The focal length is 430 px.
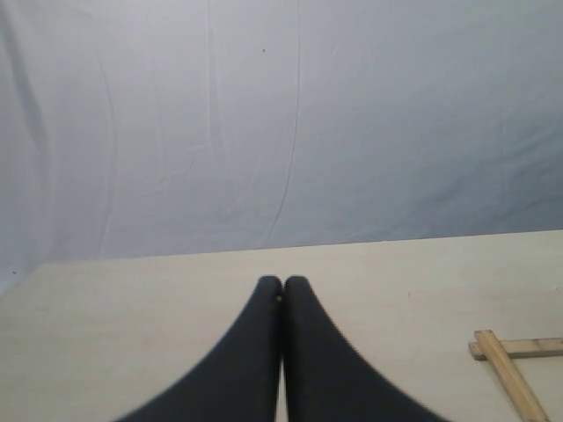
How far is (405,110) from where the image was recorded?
81.7 centimetres

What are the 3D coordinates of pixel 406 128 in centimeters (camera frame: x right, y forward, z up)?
(24.2, 82.7, 12.0)

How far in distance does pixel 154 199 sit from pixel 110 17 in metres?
0.33

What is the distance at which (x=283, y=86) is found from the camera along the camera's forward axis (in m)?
0.80

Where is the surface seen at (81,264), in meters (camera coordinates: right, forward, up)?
(-0.338, 0.744, -0.124)

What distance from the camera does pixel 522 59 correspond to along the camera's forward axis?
0.80 m

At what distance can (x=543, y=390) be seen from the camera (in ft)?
1.29

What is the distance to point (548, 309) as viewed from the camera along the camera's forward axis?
0.51 metres

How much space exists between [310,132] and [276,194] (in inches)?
5.43

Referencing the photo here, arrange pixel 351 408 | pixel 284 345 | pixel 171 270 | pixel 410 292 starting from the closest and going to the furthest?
pixel 351 408, pixel 284 345, pixel 410 292, pixel 171 270

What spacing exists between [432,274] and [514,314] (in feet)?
0.39

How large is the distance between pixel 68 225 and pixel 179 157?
0.826 feet

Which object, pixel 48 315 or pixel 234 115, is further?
pixel 234 115

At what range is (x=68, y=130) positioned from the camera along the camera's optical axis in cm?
79.6

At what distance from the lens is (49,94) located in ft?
2.55

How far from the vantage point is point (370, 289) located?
1.903 feet

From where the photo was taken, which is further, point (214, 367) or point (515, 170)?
point (515, 170)

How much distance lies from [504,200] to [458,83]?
0.26m

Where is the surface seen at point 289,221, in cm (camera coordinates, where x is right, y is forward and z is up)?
(2.0, 86.5, -5.9)

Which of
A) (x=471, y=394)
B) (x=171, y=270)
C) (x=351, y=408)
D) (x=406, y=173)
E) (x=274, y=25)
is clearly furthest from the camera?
(x=406, y=173)

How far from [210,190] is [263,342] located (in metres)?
0.77

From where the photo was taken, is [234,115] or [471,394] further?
[234,115]

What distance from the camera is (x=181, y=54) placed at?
2.527 ft
